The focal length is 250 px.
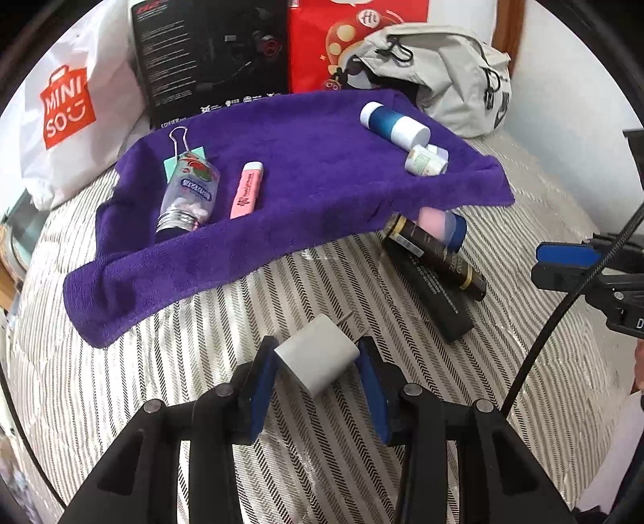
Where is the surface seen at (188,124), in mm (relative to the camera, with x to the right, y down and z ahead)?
(-147, -176, 211)

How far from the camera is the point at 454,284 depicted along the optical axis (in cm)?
13.5

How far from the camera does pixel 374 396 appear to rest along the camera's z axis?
0.082 m

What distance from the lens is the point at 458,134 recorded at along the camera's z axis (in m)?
0.278

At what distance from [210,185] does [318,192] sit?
0.273 ft

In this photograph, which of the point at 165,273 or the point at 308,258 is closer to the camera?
the point at 165,273

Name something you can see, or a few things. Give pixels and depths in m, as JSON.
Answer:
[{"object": "bed", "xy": [201, 362], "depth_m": 0.119}, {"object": "black tubes", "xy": [435, 265], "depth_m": 0.135}, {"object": "purple towel", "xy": [305, 161], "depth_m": 0.206}, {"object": "white charger plug", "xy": [317, 358], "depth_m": 0.100}]

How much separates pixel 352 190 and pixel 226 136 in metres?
0.190

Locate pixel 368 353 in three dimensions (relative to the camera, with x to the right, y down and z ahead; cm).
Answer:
(2.2, 3.2, 10.1)

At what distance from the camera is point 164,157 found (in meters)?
0.209

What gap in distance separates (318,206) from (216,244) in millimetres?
59

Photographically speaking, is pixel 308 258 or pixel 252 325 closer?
pixel 252 325

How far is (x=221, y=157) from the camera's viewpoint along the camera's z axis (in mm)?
211

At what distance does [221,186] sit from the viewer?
7.36 inches

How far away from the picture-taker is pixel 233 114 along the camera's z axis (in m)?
0.225

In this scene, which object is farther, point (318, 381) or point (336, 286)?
point (336, 286)

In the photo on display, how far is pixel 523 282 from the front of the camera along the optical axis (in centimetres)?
14.9

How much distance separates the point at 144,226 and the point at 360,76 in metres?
0.353
